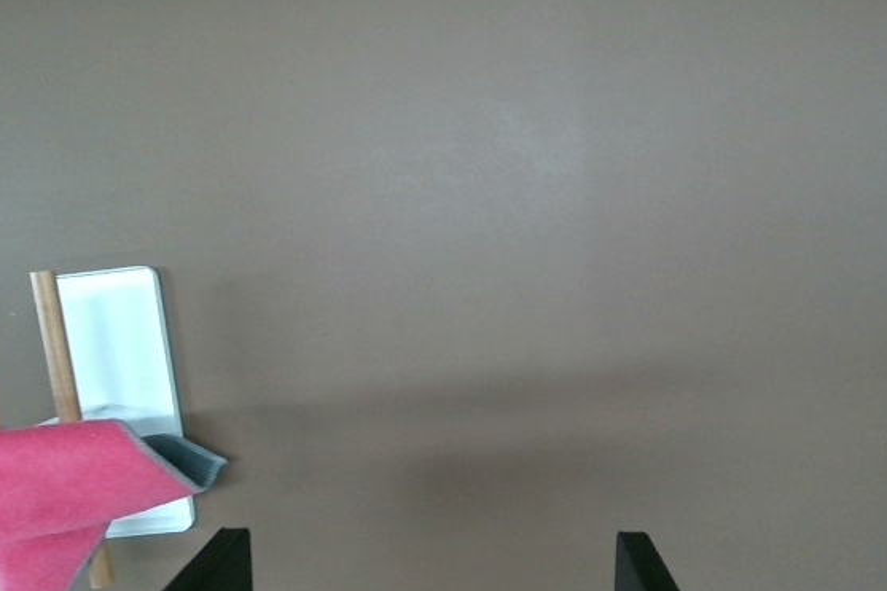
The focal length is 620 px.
1. how far sideways is the towel at (51, 502) from the tool tip
I need it in centimeters. Number only. Count left as positive.
29.0
2. Would the towel at (51, 502) remain out ahead of the end effector after it moves 40 cm forward? Answer yes or no.
No.
